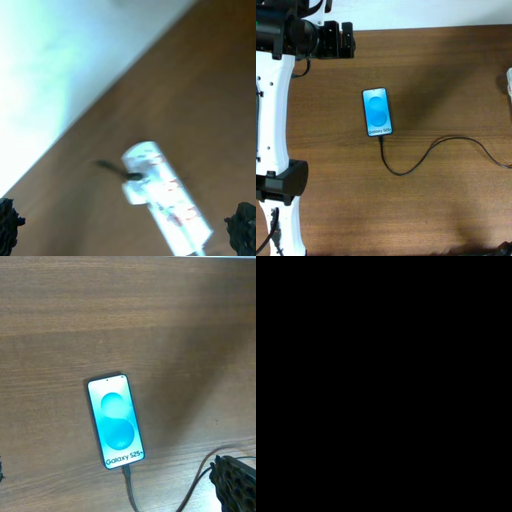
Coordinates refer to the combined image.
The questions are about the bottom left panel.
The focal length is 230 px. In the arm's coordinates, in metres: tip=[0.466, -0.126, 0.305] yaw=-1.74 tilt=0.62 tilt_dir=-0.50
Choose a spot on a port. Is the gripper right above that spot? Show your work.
Port: pixel (126, 467)
Where the gripper would land: (68, 426)
Error right in the image: about 0.106 m
Error up in the image: about -0.072 m
Image right, in the arm's axes = (cos(yaw), sin(yaw)) = (cos(-1.74), sin(-1.74)) = (-0.168, -0.986)
Image up, in the arm's axes = (-sin(yaw), cos(yaw)) = (0.986, -0.168)
Move = error right * image right + error up * image up = 0.106 * (-0.168, -0.986) + (-0.072) * (0.986, -0.168) = (-0.089, -0.092) m
Target = tip + move = (0.466, -0.126) + (-0.089, -0.092) = (0.377, -0.218) m
Distance to move = sqrt((-0.089)^2 + (-0.092)^2) = 0.128 m
Lined up (within 0.02 m)? 0.128 >= 0.02, so no
